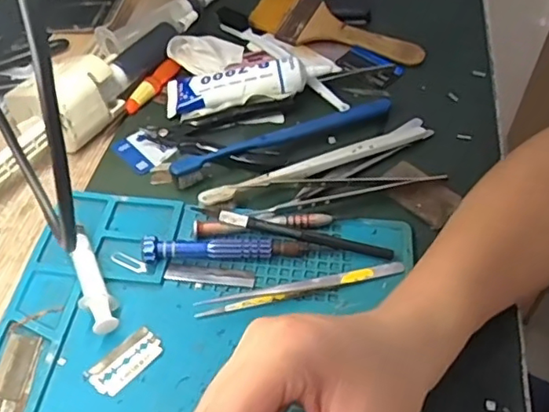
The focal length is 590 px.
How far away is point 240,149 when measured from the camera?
1.452ft

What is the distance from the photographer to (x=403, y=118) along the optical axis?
47.6 centimetres

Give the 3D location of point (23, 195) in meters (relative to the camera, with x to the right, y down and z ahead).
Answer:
(-0.183, -0.008, 0.428)

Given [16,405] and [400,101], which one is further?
[400,101]

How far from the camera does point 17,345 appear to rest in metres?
0.34

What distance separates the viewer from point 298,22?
0.55 metres

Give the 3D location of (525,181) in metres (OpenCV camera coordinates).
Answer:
(0.150, -0.015, 0.349)

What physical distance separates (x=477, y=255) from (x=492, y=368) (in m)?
0.07

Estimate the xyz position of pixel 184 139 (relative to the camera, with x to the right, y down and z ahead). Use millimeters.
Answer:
(-69, -51, 455)

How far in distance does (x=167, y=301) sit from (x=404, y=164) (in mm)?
203

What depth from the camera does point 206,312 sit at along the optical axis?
36.0 centimetres

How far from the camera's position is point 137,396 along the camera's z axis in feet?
1.07

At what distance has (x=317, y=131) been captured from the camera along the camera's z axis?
463 mm

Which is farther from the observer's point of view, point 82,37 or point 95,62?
point 82,37

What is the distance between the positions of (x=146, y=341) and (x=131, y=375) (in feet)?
0.07

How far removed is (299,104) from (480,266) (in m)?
0.23

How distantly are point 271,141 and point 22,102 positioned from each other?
7.54 inches

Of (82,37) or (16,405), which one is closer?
(16,405)

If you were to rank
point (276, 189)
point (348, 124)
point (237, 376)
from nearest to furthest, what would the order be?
1. point (237, 376)
2. point (276, 189)
3. point (348, 124)

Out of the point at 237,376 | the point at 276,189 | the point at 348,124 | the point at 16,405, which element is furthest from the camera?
the point at 348,124

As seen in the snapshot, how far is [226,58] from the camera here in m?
0.53

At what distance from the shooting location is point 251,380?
233 millimetres

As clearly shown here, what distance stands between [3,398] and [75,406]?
0.04 meters
